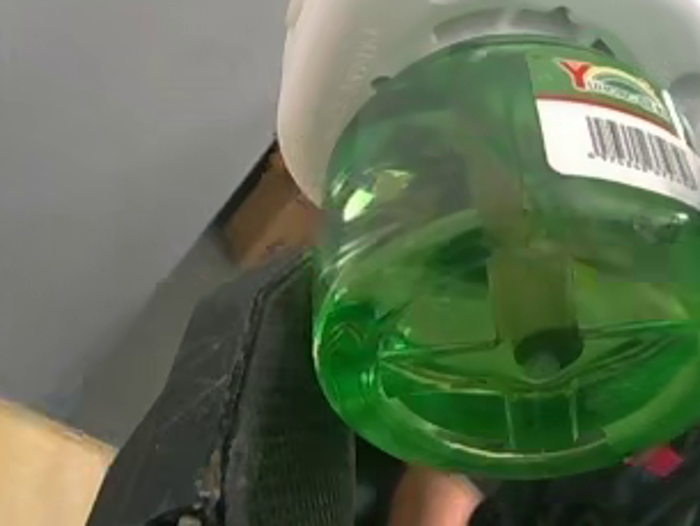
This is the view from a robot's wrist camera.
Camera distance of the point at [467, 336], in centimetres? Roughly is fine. Somewhere near 9cm.
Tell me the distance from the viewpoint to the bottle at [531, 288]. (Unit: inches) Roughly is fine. Maybe 3in.
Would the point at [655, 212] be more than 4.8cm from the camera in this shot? Yep.
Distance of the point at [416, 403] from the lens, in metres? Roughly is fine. It's about 0.09m away.
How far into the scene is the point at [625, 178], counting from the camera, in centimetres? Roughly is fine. 8cm or so.
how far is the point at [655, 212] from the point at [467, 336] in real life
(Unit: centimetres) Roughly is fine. approx 2cm
